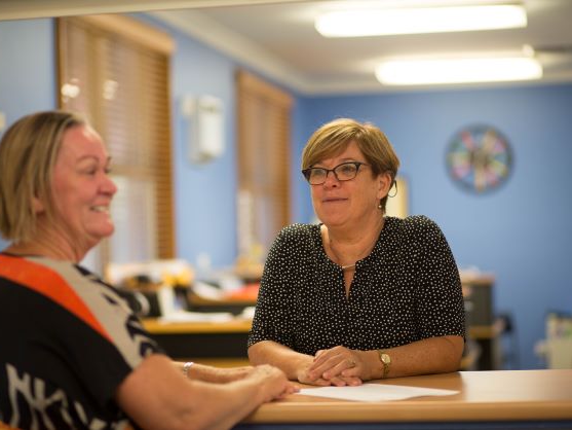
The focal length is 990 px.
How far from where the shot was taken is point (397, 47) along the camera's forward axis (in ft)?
28.8

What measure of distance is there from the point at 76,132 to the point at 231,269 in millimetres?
6221

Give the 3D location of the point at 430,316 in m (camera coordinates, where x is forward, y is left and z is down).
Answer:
(2.52, -0.37, 0.26)

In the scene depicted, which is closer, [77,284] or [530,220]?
[77,284]

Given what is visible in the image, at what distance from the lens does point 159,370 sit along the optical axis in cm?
169

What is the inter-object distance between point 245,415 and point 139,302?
3.28 metres

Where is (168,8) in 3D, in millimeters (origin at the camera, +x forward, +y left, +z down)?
(2536, 300, -527)

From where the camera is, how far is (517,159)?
1063 cm

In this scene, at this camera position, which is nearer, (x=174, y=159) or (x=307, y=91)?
(x=174, y=159)

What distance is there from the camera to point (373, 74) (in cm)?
1038

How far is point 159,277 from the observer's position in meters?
6.18

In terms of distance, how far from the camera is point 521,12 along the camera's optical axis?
262 inches

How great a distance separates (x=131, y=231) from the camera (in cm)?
633

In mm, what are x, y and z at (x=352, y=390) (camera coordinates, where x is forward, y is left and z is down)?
(2154, -145, 380)

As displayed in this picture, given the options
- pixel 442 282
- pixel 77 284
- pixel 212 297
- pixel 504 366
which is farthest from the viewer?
pixel 504 366

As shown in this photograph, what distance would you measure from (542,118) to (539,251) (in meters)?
1.41

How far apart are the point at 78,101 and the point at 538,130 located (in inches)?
251

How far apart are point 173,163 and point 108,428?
5.26m

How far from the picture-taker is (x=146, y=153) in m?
6.61

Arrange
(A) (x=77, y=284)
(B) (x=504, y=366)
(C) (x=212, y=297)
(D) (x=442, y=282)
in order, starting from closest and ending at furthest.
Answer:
1. (A) (x=77, y=284)
2. (D) (x=442, y=282)
3. (C) (x=212, y=297)
4. (B) (x=504, y=366)

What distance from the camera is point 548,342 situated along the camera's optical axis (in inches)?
348

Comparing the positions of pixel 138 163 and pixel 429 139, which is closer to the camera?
pixel 138 163

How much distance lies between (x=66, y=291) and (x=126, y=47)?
4.77 m
